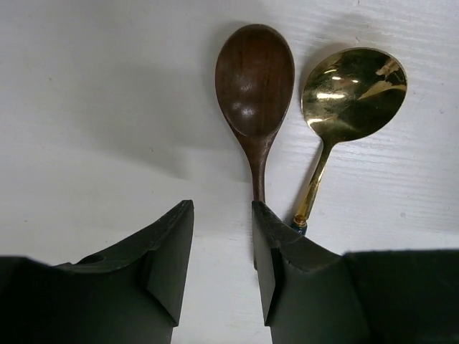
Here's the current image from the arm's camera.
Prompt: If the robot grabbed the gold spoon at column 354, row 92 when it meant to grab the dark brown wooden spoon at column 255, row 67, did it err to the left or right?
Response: right

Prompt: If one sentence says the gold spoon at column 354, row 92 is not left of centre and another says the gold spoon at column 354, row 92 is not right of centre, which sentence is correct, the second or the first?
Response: the first

